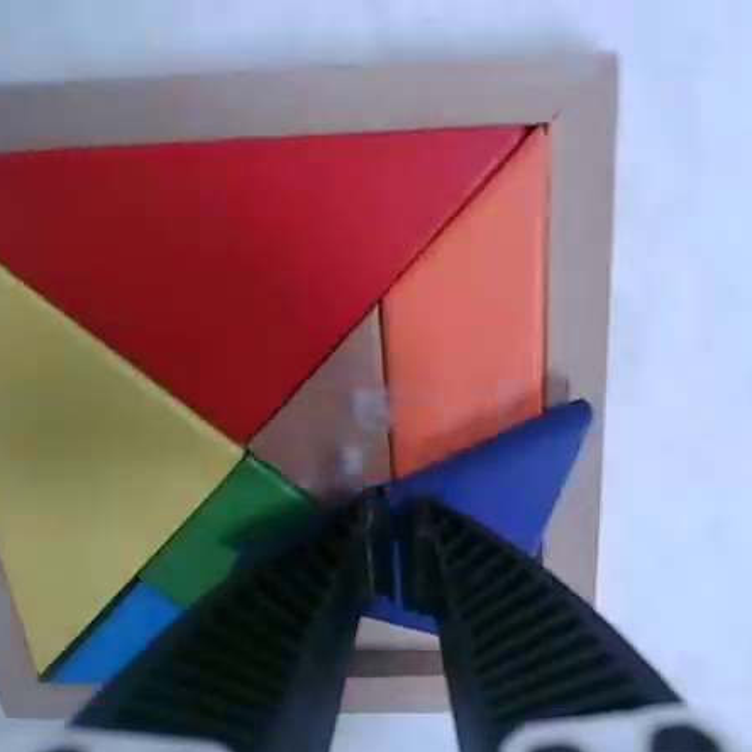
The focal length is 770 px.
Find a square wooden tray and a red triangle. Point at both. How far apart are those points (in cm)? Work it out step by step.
Square wooden tray: at (581, 253), depth ≈ 12.4 cm
Red triangle: at (232, 239), depth ≈ 12.3 cm
Offset across the image ≈ 5.6 cm
Depth offset = 12.4 - 12.3 = 0.1 cm
Distance = sqrt(offset across the image^2 + depth offset^2) = sqrt(5.6^2 + 0.1^2) = 5.6 cm
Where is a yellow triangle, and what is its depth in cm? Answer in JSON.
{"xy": [44, 422], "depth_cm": 13.8}
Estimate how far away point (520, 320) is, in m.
0.128
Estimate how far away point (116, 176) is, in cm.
12.0
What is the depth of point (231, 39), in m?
0.121
